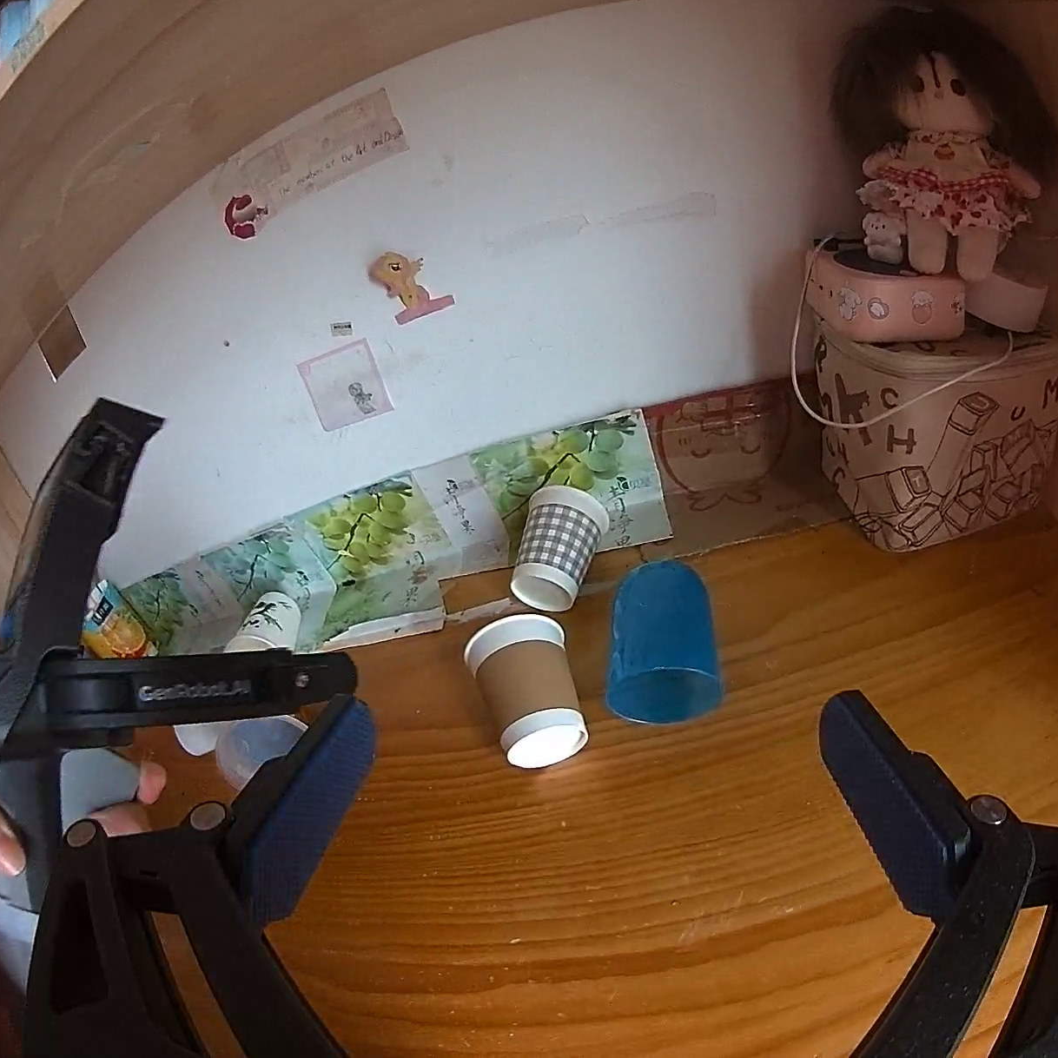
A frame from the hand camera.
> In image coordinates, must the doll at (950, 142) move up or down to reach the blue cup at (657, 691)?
Down
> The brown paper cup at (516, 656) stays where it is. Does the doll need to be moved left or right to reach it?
Left
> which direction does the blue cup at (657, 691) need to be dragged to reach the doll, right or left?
Right
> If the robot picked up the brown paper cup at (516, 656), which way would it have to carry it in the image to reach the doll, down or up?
Up
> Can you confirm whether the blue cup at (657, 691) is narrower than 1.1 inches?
No
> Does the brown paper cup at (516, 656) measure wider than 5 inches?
No
